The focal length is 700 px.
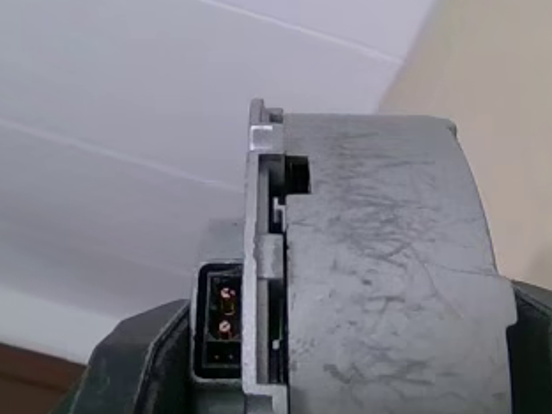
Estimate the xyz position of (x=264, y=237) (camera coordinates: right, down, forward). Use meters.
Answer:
(-0.001, 0.004, 0.091)

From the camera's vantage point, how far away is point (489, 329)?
84 millimetres

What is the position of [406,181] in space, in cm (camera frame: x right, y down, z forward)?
(1.9, -0.4, 10.0)

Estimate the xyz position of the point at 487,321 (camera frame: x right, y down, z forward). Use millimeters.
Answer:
(26, 14, 85)

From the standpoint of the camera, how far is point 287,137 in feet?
0.360

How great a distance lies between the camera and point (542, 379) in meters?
0.084

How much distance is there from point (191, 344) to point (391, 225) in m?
0.030

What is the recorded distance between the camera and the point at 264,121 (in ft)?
0.364

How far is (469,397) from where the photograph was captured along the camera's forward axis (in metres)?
0.080

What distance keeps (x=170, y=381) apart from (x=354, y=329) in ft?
0.073

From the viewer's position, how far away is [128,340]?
82 millimetres

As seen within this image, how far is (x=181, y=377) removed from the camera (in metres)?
0.084

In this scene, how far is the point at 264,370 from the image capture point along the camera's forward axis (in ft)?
0.269

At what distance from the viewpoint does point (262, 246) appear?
0.090 m
